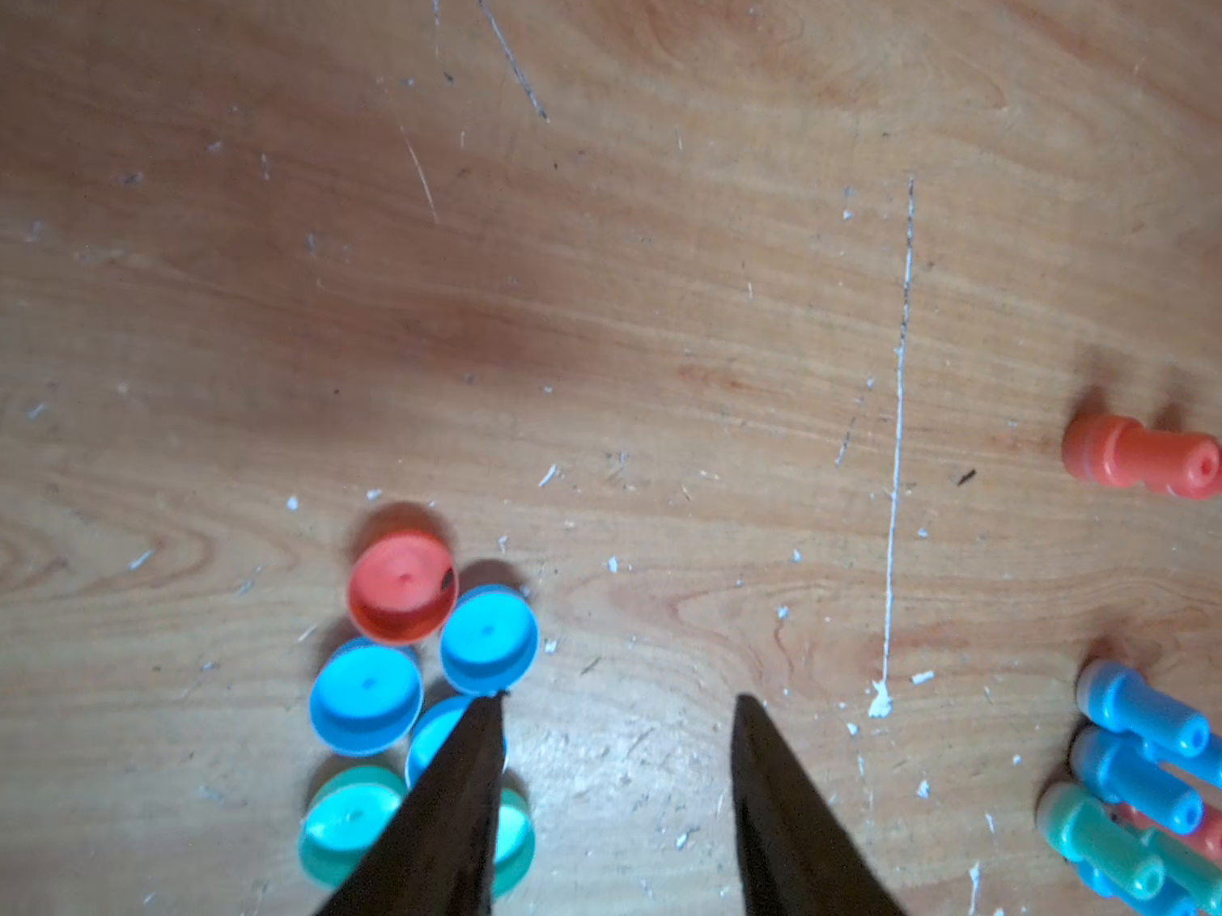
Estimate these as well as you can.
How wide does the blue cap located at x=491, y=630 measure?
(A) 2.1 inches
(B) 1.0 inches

(B) 1.0 inches

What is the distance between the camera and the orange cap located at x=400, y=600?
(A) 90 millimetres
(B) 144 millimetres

(B) 144 millimetres

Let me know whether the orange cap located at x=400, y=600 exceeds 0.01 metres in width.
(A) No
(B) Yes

(B) Yes

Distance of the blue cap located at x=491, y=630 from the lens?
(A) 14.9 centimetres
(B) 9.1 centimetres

(A) 14.9 centimetres

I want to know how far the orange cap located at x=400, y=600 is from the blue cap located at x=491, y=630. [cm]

2.5 centimetres

